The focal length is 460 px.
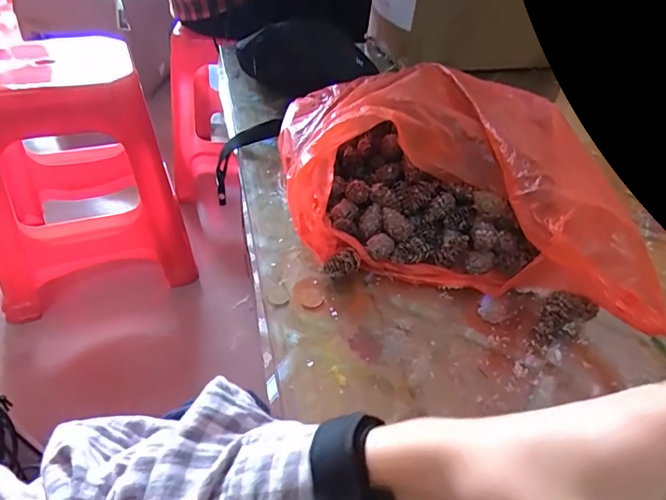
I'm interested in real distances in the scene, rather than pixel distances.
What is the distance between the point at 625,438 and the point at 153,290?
3.423ft

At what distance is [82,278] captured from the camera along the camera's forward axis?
1010mm

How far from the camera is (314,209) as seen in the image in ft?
1.404

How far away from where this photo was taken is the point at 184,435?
224mm

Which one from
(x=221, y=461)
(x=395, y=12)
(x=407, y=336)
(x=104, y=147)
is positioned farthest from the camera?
(x=104, y=147)

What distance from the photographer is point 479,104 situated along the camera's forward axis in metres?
0.465

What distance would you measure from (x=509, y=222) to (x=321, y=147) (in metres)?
0.187

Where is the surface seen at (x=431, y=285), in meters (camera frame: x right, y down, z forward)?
(0.089, 0.031, 0.417)

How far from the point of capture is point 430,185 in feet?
1.468

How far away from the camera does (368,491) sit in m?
0.181

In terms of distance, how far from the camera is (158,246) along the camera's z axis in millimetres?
1030

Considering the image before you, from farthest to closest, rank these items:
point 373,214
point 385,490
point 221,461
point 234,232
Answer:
point 234,232 → point 373,214 → point 221,461 → point 385,490

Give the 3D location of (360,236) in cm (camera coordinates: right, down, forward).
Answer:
(2.6, -1.3, 43.6)

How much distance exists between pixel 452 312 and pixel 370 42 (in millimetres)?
710

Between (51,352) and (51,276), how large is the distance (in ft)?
0.525

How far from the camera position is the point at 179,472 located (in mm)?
210

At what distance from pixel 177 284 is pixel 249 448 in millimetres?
926

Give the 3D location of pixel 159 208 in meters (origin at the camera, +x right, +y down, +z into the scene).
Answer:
(-0.387, -0.093, 1.014)

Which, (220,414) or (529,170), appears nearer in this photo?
(220,414)

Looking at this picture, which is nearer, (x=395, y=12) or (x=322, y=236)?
(x=322, y=236)

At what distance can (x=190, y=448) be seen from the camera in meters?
0.220

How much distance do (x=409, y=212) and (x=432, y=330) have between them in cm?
12.2

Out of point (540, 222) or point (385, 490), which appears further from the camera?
point (540, 222)
